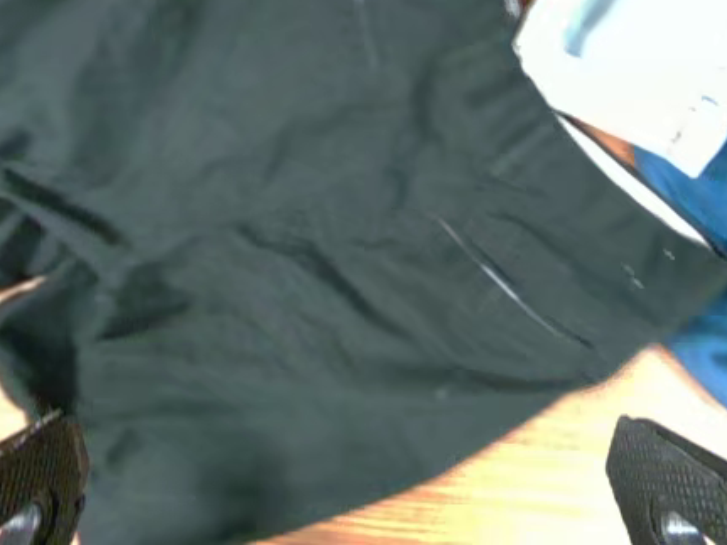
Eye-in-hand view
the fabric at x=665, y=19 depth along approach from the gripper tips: 26.1 centimeters
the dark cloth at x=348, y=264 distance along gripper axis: 27.0 centimeters
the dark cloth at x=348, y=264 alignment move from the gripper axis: 0.9 centimeters left; 10.3 centimeters down
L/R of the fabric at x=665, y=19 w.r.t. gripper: right
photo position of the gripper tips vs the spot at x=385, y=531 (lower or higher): higher
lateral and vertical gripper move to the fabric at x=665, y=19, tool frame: 17.2 centimeters right; 5.7 centimeters up
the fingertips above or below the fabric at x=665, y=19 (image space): below
